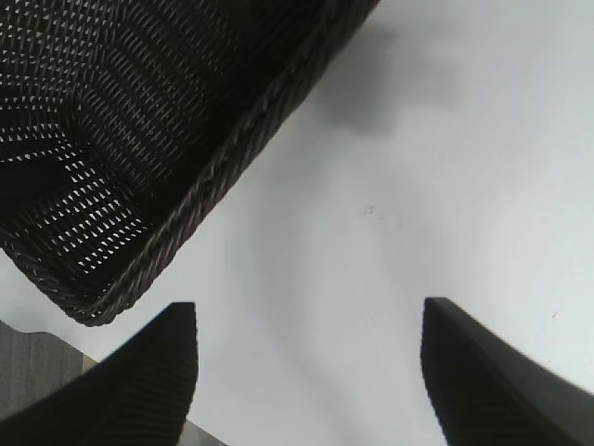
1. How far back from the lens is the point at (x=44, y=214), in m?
0.32
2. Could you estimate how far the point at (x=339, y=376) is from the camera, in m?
0.33
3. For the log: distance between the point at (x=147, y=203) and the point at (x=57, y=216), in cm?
6
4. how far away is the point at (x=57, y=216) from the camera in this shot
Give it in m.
0.33
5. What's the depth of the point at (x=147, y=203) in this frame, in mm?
359
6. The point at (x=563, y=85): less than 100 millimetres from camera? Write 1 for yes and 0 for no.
0
